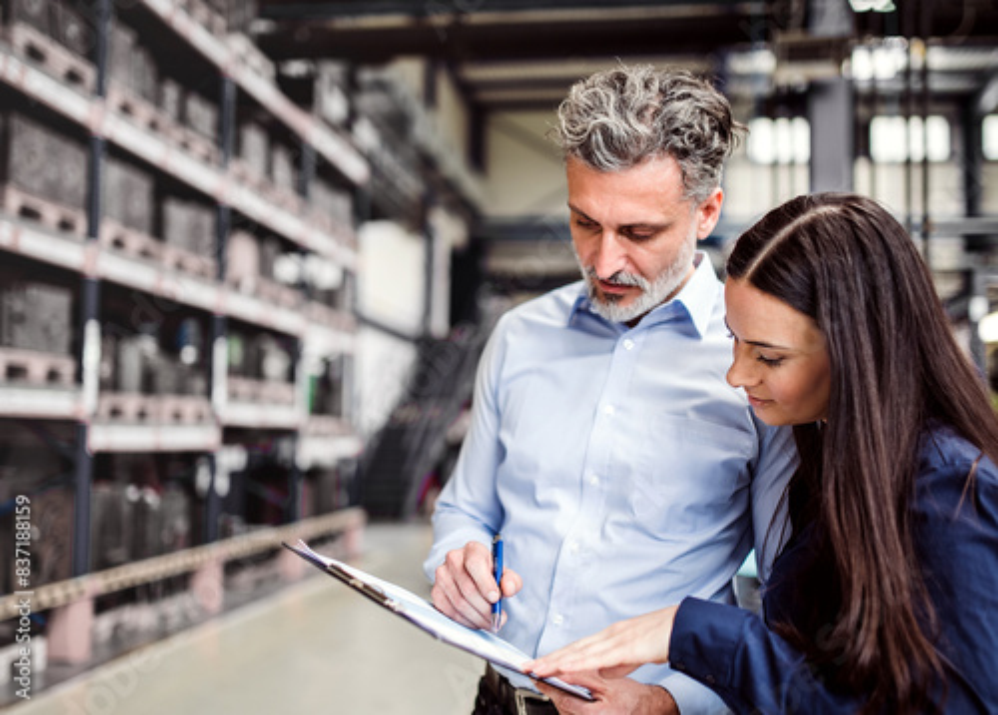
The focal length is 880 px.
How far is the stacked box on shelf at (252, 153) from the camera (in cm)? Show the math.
Edge pixels: (254, 122), (253, 176)
Actual span ≈ 37.6 cm
Span in pixels = √((254 - 253)² + (176 - 122)²) = 54 px
Distance = focal length × actual span / span in pixels = 880 × 37.6 / 54 = 612.7 cm
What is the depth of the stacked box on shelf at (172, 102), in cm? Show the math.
Edge pixels: (171, 78), (170, 117)
Actual span ≈ 22.7 cm
Span in pixels = √((171 - 170)² + (117 - 78)²) = 39 px
Distance = focal length × actual span / span in pixels = 880 × 22.7 / 39 = 512.2 cm
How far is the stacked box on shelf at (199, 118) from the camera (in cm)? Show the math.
Edge pixels: (189, 92), (215, 139)
Actual span ≈ 33.4 cm
Span in pixels = √((215 - 189)² + (139 - 92)²) = 54 px
Distance = focal length × actual span / span in pixels = 880 × 33.4 / 54 = 544.3 cm
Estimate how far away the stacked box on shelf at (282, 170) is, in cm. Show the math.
Edge pixels: (282, 144), (282, 187)
Actual span ≈ 32.6 cm
Span in pixels = 187 - 144 = 43 px
Distance = focal length × actual span / span in pixels = 880 × 32.6 / 43 = 667.2 cm
